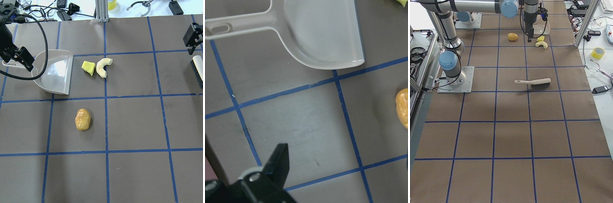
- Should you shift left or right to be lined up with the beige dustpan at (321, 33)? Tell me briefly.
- Left, judging by the image.
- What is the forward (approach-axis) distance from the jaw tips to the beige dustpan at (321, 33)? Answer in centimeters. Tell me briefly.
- 30.1 centimetres in the pointing direction.
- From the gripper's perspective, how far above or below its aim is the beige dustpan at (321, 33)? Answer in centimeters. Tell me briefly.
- A correction of 12.5 centimetres up.
